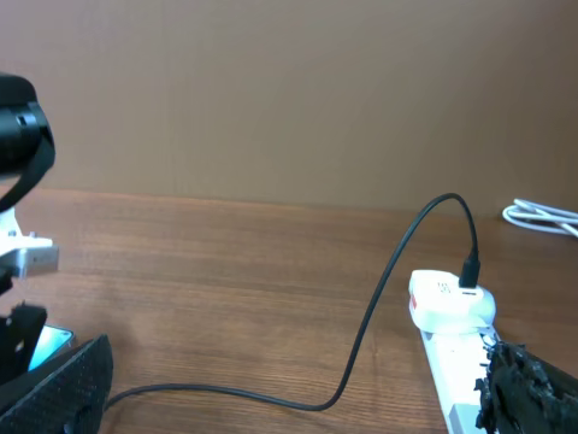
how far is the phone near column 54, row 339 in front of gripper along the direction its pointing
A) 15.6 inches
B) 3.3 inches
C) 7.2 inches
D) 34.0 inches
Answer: C
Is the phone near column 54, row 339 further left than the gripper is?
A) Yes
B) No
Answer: A
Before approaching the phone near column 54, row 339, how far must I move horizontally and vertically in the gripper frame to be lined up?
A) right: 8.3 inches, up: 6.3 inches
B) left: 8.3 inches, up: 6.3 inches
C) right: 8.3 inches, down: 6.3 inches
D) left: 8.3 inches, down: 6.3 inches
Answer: D
